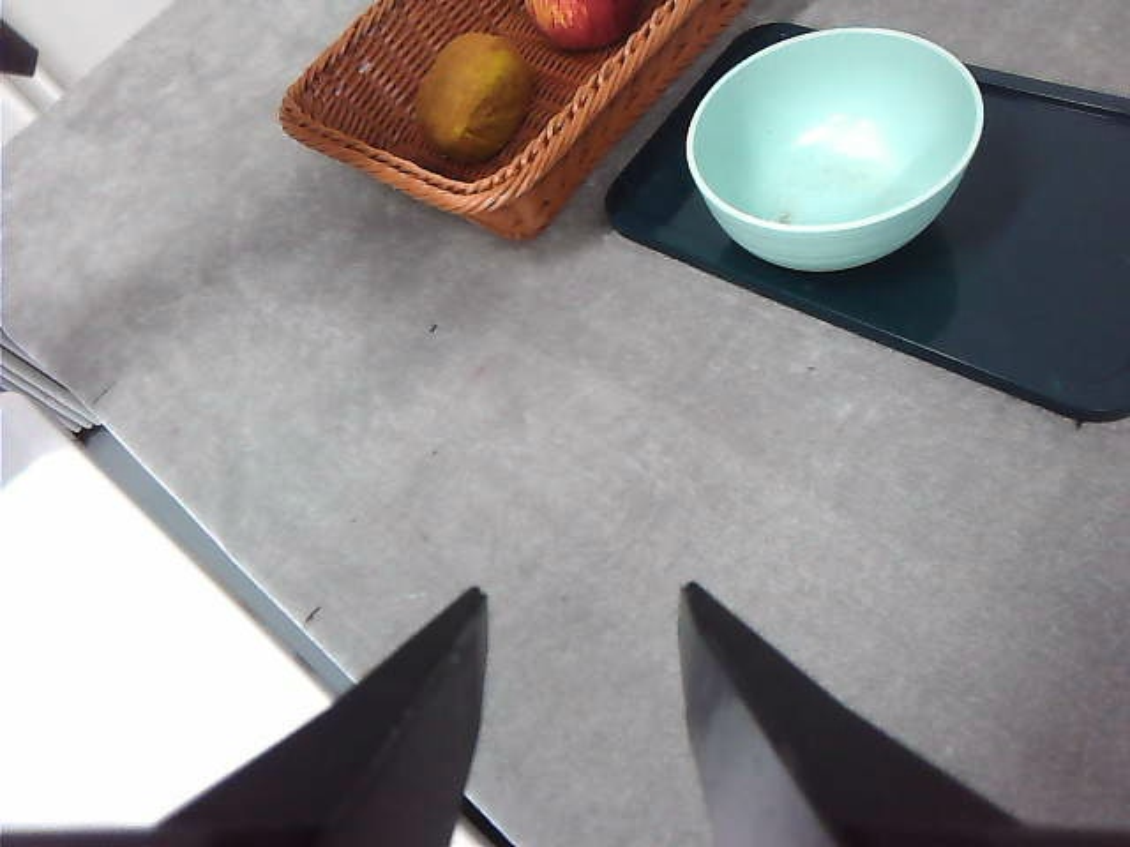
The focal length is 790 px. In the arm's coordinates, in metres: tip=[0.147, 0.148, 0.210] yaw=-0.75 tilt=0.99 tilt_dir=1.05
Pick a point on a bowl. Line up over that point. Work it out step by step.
Bowl: at (834, 142)
Going straight down, the gripper lands at: (756, 797)
Gap right in the image ≈ 0.075 m
Gap up in the image ≈ 0.290 m
Image right, in the arm's axes = (cos(yaw), sin(yaw)) = (cos(-0.75), sin(-0.75)) = (0.732, -0.682)
Image up, in the arm's axes = (-sin(yaw), cos(yaw)) = (0.682, 0.732)
Move = gap right * image right + gap up * image up = 0.075 * (0.732, -0.682) + 0.290 * (0.682, 0.732) = (0.253, 0.161) m
Goal = tip + move = (0.147, 0.148) + (0.253, 0.161) = (0.400, 0.309) m
Length of the move = sqrt(0.253^2 + 0.161^2) = 0.300 m
Lined up before the move (within 0.02 m)? 0.300 >= 0.02, so no
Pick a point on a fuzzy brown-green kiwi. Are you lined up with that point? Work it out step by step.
Fuzzy brown-green kiwi: at (477, 89)
Going straight down, the gripper lands at: (756, 797)
Gap right in the image ≈ -0.099 m
Gap up in the image ≈ 0.342 m
Image right, in the arm's axes = (cos(yaw), sin(yaw)) = (cos(-0.75), sin(-0.75)) = (0.732, -0.682)
Image up, in the arm's axes = (-sin(yaw), cos(yaw)) = (0.682, 0.732)
Move = gap right * image right + gap up * image up = -0.099 * (0.732, -0.682) + 0.342 * (0.682, 0.732) = (0.161, 0.318) m
Goal = tip + move = (0.147, 0.148) + (0.161, 0.318) = (0.308, 0.466) m
Length of the move = sqrt(0.161^2 + 0.318^2) = 0.356 m
Lined up (within 0.02 m)? 0.356 >= 0.02, so no
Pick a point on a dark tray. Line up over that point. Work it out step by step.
Dark tray: at (1007, 295)
Going straight down, the gripper lands at: (756, 797)
Gap right in the image ≈ 0.128 m
Gap up in the image ≈ 0.189 m
Image right, in the arm's axes = (cos(yaw), sin(yaw)) = (cos(-0.75), sin(-0.75)) = (0.732, -0.682)
Image up, in the arm's axes = (-sin(yaw), cos(yaw)) = (0.682, 0.732)
Move = gap right * image right + gap up * image up = 0.128 * (0.732, -0.682) + 0.189 * (0.682, 0.732) = (0.223, 0.051) m
Goal = tip + move = (0.147, 0.148) + (0.223, 0.051) = (0.370, 0.199) m
Length of the move = sqrt(0.223^2 + 0.051^2) = 0.229 m
Lined up before the move (within 0.02 m)? 0.229 >= 0.02, so no
